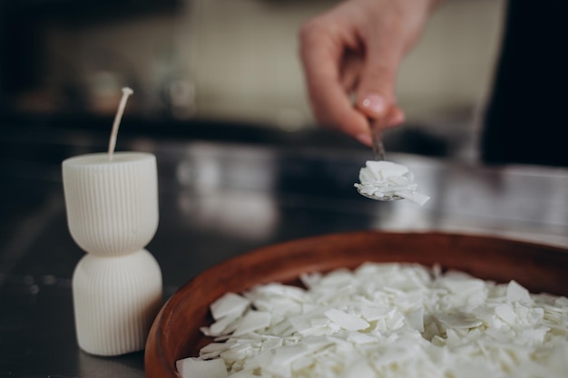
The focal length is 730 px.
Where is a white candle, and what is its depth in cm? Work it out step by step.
Position in the image: (113, 247)
Endpoints: (115, 353), (122, 91)
Apparent size = √((122 - 115)² + (353 - 91)²) = 262 px
Physical size ≈ 13.4 cm
Distance = focal length · physical size / apparent size = 730 · 13.4 / 262 = 37.3 cm
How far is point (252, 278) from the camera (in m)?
0.421
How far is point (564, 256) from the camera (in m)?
0.408
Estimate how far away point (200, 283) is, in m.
0.382
